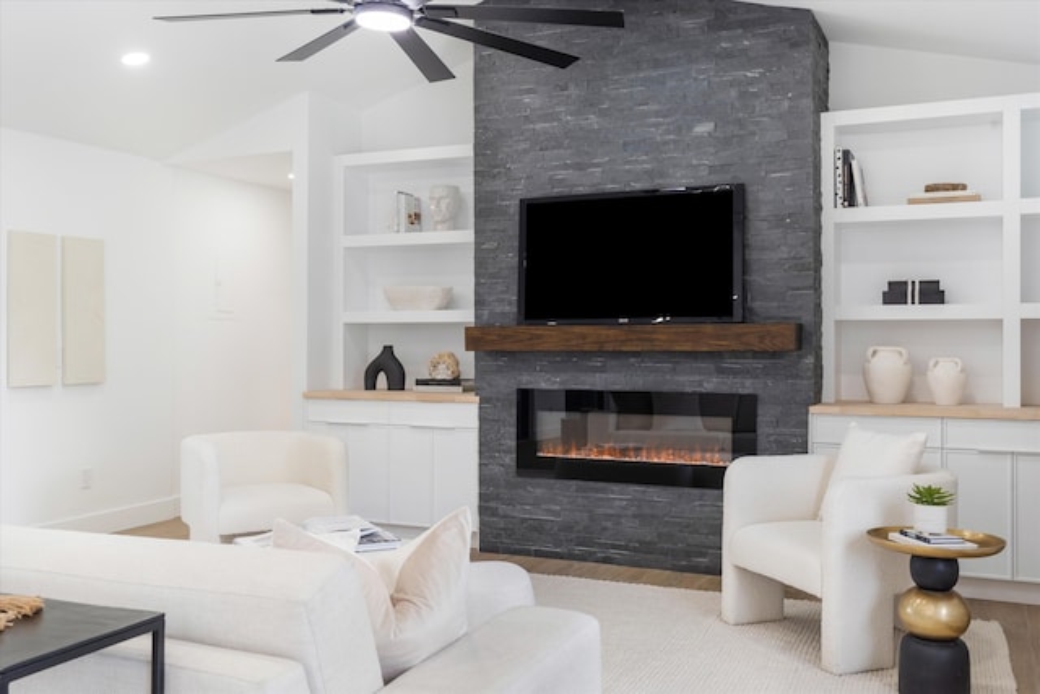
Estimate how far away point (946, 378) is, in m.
4.820
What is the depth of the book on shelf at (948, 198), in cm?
485.9
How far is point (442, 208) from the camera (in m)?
6.145
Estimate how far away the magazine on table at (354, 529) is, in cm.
374.4
